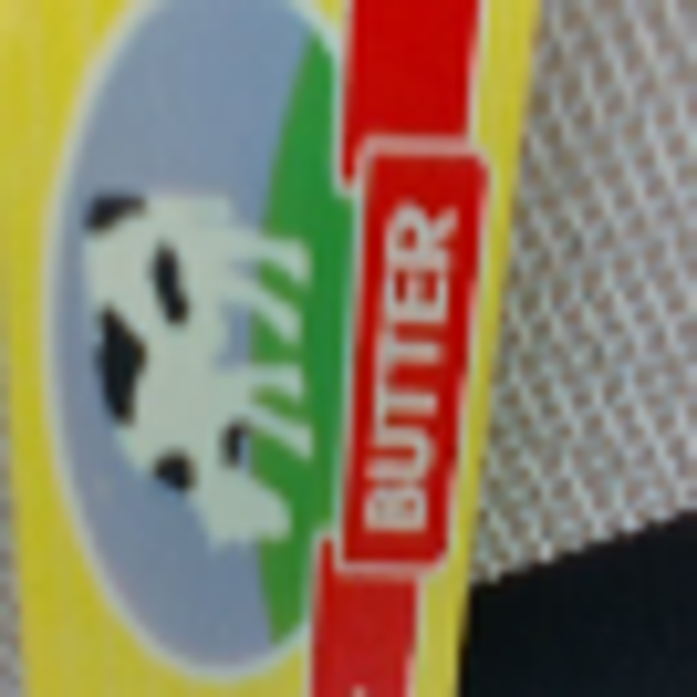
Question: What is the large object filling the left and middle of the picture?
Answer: A yellow butter package

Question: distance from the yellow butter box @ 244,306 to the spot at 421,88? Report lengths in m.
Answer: They're about 0.018 m apart.

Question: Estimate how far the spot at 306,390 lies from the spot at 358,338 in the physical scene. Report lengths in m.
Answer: Around 0.005 m, point to point.

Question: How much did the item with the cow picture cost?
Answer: The photo doesn't show what it cost, so I can't tell.

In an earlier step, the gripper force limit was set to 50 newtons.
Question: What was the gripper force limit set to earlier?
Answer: It was set to 50 newtons.

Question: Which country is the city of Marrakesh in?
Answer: Marrakesh is in Morocco.

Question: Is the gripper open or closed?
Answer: I can't tell from this photo whether the gripper is open or closed.

